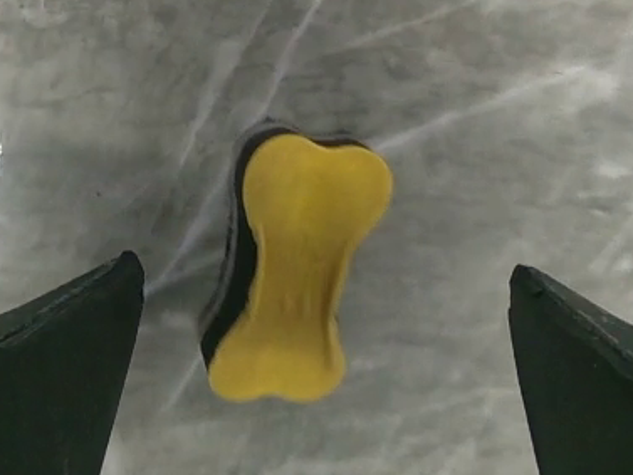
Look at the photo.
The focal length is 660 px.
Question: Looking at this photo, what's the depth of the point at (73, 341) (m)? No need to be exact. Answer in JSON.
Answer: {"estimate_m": 0.12}

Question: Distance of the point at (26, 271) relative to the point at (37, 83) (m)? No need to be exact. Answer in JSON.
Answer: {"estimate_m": 0.05}

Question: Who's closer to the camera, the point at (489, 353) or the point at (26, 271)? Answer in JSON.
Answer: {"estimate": "point at (26, 271)"}

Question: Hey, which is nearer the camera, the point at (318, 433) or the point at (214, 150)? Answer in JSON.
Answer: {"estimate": "point at (214, 150)"}

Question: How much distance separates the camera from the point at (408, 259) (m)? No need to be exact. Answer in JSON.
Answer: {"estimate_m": 0.20}

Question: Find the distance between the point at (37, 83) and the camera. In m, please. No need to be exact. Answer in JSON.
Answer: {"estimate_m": 0.15}

